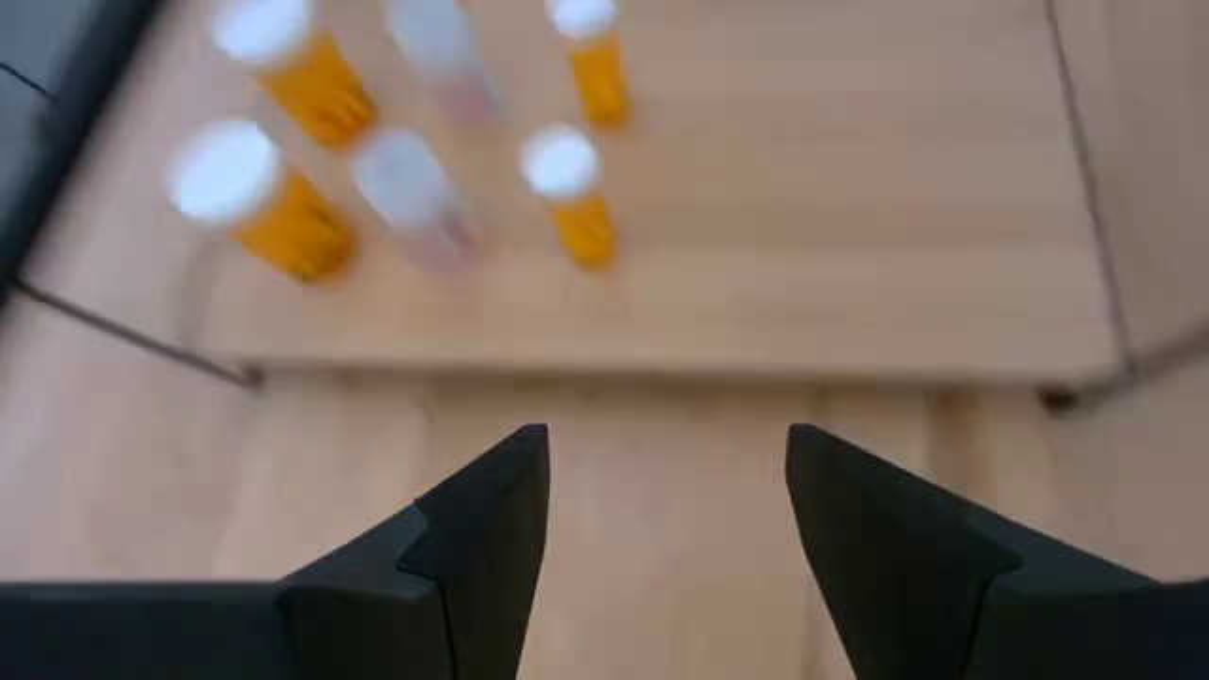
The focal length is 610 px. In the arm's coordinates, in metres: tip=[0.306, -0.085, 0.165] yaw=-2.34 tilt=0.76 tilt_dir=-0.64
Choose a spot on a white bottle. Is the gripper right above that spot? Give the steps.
White bottle: at (435, 38)
Where the gripper would land: (684, 545)
Gap right in the image ≈ -0.095 m
Gap up in the image ≈ 0.200 m
Image right, in the arm's axes = (cos(yaw), sin(yaw)) = (cos(-2.34), sin(-2.34)) = (-0.696, -0.718)
Image up, in the arm's axes = (-sin(yaw), cos(yaw)) = (0.718, -0.696)
Move = gap right × image right + gap up × image up = -0.095 × (-0.696, -0.718) + 0.200 × (0.718, -0.696) = (0.210, -0.071) m
Goal = tip + move = (0.306, -0.085) + (0.210, -0.071) = (0.516, -0.156) m
Length of the move = √(0.210² + (-0.071)²) = 0.222 m
Lined up (within 0.02 m)? 0.222 ≥ 0.02, so no
